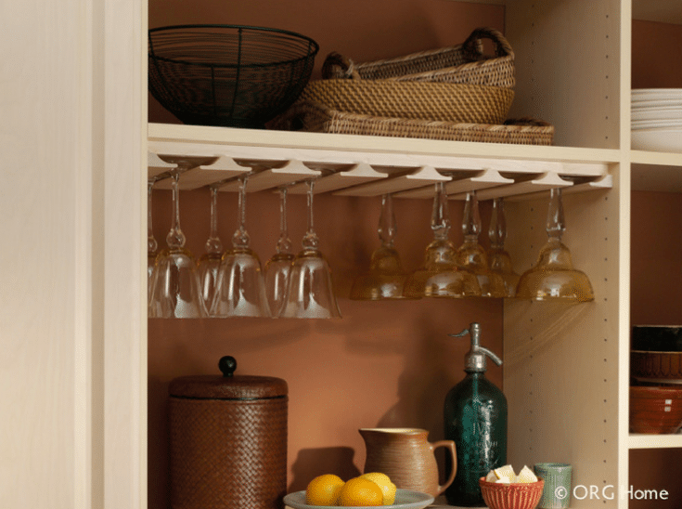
Width of the green glass bottle near column 475, row 424 greater than 0.04 meters?
Answer: Yes
How big is the second woven basket near column 413, row 98 along its longest side? Report lengths in meters.
Answer: 0.32 meters.
Determine the length of the canister lid. Report lengths in meters.
Answer: Around 0.18 meters, longest side.
The black wire basket near column 228, row 71, length end to end? Report lengths in meters.
Answer: It comes to about 0.25 meters.
Whats the length of the clear wine glass near column 176, row 259
Report lengths in meters.
Answer: I'd say 0.24 meters.
